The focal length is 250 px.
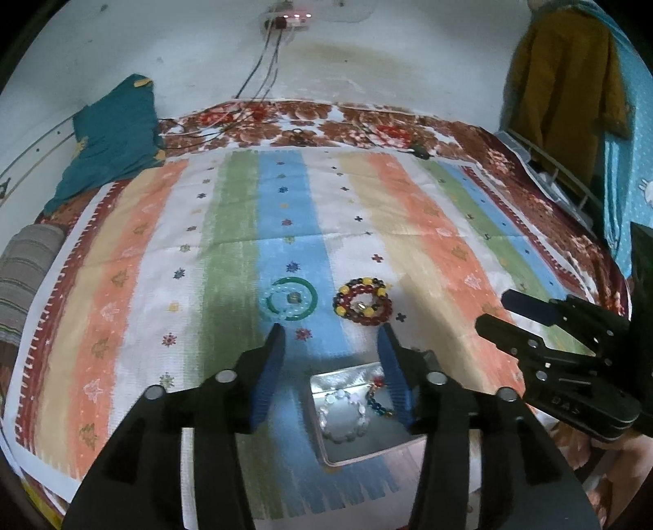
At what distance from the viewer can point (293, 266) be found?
395 millimetres

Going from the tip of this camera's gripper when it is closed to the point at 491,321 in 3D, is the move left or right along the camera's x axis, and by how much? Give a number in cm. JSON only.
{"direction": "right", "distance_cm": 10.9}

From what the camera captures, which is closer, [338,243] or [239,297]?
[239,297]

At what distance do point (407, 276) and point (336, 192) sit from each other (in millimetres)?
264

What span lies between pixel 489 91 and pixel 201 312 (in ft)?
4.941

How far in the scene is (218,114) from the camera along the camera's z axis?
2.500 ft

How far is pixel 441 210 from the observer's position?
1.867ft

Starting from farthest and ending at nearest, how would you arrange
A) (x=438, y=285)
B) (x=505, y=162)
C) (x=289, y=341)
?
(x=505, y=162), (x=438, y=285), (x=289, y=341)

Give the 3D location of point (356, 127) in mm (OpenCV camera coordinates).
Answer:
(95, -525, 822)

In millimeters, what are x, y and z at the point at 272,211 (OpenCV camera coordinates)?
(-118, -115, 483)

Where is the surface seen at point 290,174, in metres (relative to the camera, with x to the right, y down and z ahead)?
(-0.099, -0.235, 0.585)

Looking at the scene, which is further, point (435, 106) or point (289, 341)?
point (435, 106)

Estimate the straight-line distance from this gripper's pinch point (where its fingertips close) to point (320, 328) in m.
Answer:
0.206

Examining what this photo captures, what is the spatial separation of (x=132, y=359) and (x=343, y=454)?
0.961 feet

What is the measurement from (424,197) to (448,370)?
44.7cm

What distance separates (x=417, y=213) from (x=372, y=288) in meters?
0.261

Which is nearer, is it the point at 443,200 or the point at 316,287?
the point at 316,287

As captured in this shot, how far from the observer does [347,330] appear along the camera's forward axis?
0.333 meters

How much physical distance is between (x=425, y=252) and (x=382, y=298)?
15.1cm

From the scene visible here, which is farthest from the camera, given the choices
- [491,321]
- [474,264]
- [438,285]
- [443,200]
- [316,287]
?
[443,200]

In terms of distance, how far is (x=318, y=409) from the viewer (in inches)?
9.92

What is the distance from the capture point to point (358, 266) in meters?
0.408

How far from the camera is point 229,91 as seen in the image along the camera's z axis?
29.52 inches

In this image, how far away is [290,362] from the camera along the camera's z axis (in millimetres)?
292

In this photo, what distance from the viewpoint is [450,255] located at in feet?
1.507

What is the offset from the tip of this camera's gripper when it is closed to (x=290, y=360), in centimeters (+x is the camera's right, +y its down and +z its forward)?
(-4.9, 7.8, 16.3)

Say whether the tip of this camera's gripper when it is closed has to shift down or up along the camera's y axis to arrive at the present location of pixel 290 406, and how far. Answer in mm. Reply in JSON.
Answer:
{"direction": "down", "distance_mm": 121}
